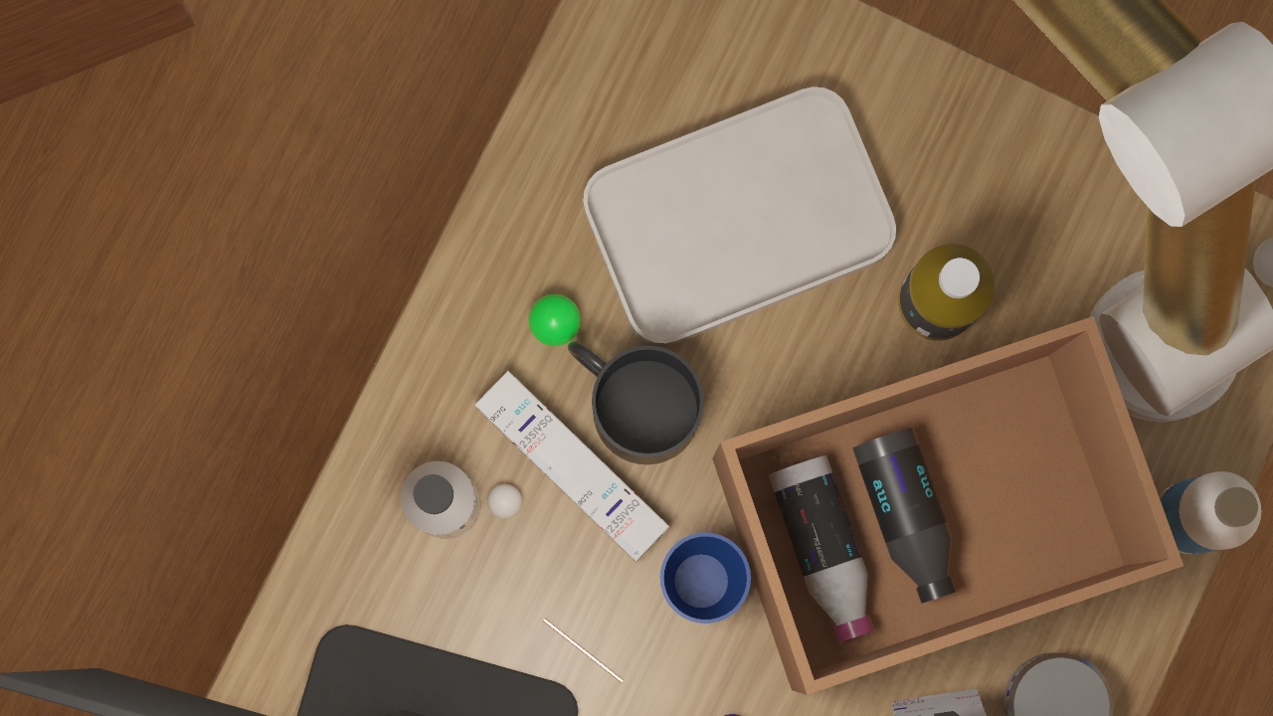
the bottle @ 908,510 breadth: 0.05 metres
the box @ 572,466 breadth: 0.04 metres
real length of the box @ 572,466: 0.18 metres
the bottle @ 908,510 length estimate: 0.14 metres
